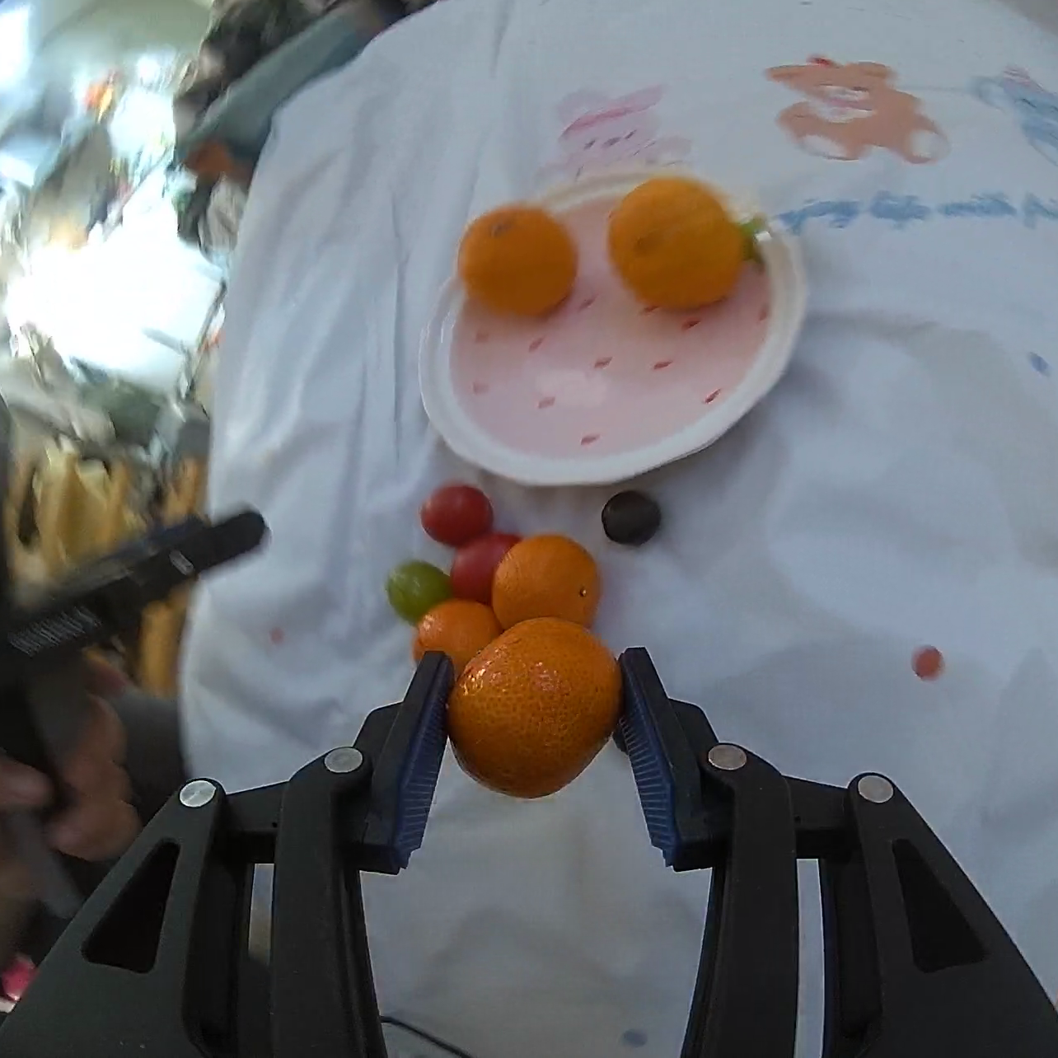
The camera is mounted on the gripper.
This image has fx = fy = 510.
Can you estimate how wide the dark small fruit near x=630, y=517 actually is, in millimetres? 24 mm
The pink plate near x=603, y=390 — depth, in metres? 0.233 m
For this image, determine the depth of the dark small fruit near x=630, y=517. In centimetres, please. 19.6 cm
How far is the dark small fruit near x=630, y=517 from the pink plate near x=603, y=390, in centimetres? 7.2 cm
